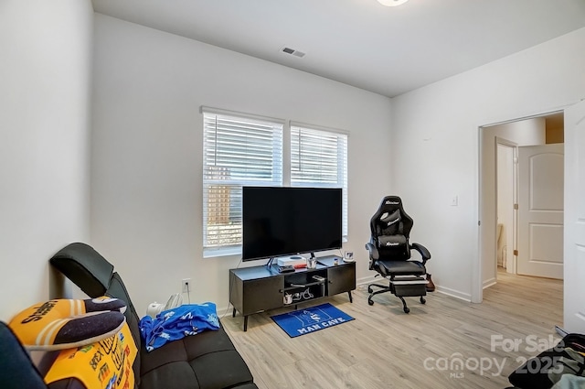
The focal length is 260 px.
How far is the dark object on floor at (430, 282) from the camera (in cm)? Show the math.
Edges: (430, 274), (431, 292)
Actual span ≈ 24.7 cm
Span in the image = √((431 − 430)² + (292 − 274)²) = 18 px
Depth = focal length × actual span ÷ span in the image = 260 × 24.7 ÷ 18 = 356.8 cm
